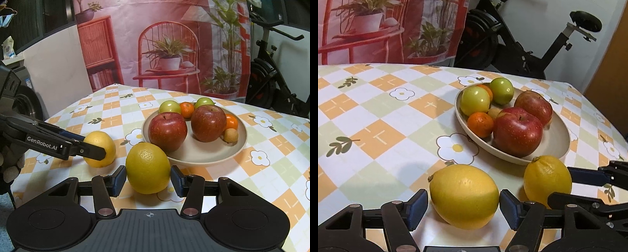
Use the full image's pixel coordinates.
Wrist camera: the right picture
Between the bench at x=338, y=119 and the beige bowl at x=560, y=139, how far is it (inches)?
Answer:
13.9 in
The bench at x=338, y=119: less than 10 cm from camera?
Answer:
no
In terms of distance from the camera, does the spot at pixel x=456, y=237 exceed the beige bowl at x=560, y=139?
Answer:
no
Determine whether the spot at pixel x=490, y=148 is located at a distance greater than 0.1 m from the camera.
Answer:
yes
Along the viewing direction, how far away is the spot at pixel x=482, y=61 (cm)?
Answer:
135.4 cm
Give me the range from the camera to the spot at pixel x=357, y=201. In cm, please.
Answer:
15.5 cm
